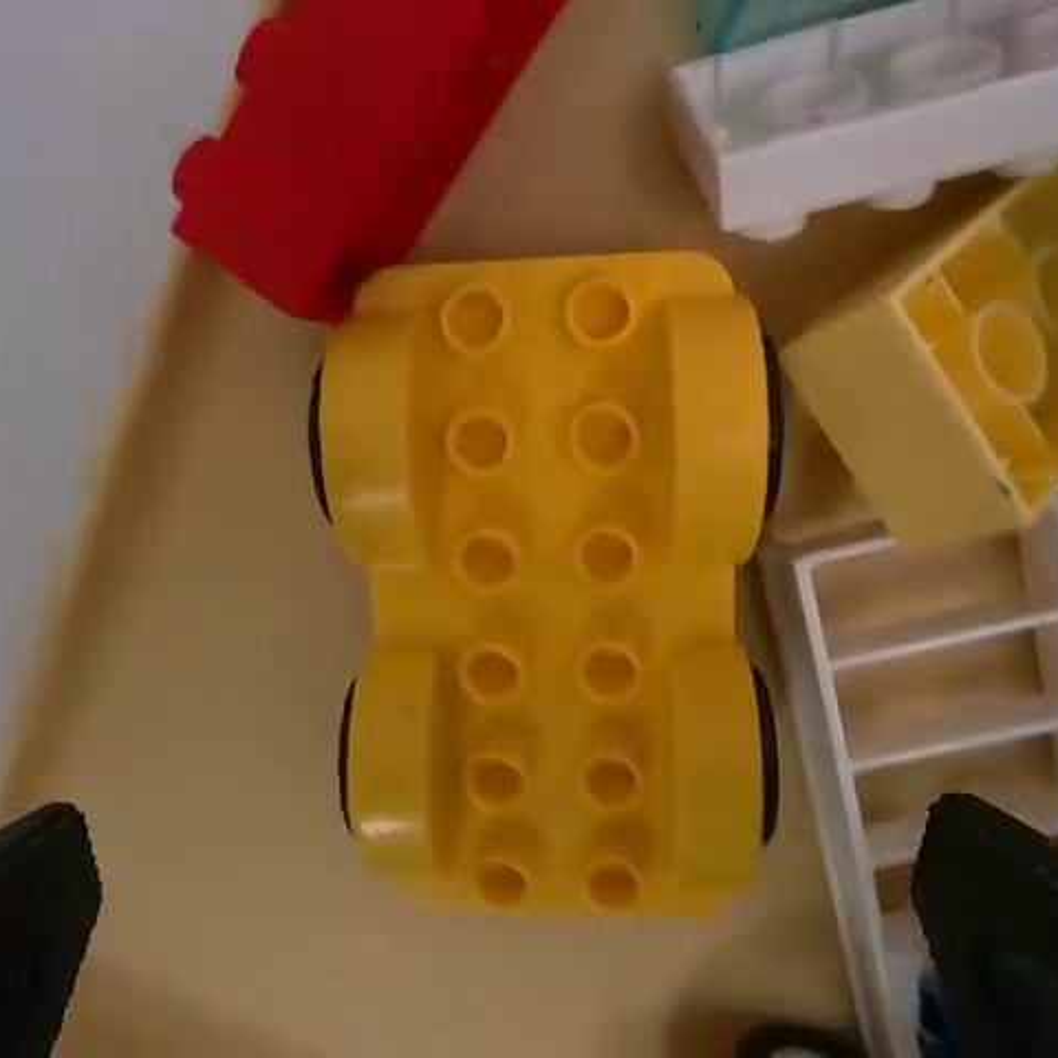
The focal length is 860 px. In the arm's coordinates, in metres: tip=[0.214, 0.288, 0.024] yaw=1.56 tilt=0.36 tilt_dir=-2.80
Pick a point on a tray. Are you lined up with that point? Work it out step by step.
Tray: at (223, 664)
Spot straight below the gripper: (530, 769)
Gap right in the image ≈ -0.058 m
Gap up in the image ≈ 0.005 m
Image right, in the arm's axes = (cos(yaw), sin(yaw)) = (cos(1.56), sin(1.56)) = (0.011, 1.000)
Image up, in the arm's axes = (-sin(yaw), cos(yaw)) = (-1.000, 0.011)
Move = gap right * image right + gap up * image up = -0.058 * (0.011, 1.000) + 0.005 * (-1.000, 0.011) = (-0.006, -0.058) m
Target = tip + move = (0.214, 0.288) + (-0.006, -0.058) = (0.208, 0.230) m
Length of the move = sqrt((-0.006)^2 + (-0.058)^2) = 0.058 m
Lined up (within 0.02 m)? 0.058 >= 0.02, so no
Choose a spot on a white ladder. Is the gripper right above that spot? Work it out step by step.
White ladder: at (843, 772)
Spot straight below the gripper: (530, 769)
Gap right in the image ≈ 0.046 m
Gap up in the image ≈ -0.007 m
Image right, in the arm's axes = (cos(yaw), sin(yaw)) = (cos(1.56), sin(1.56)) = (0.011, 1.000)
Image up, in the arm's axes = (-sin(yaw), cos(yaw)) = (-1.000, 0.011)
Move = gap right * image right + gap up * image up = 0.046 * (0.011, 1.000) + (-0.007) * (-1.000, 0.011) = (0.008, 0.046) m
Target = tip + move = (0.214, 0.288) + (0.008, 0.046) = (0.222, 0.334) m
Length of the move = sqrt(0.008^2 + 0.046^2) = 0.047 m
Lined up (within 0.02 m)? 0.047 >= 0.02, so no
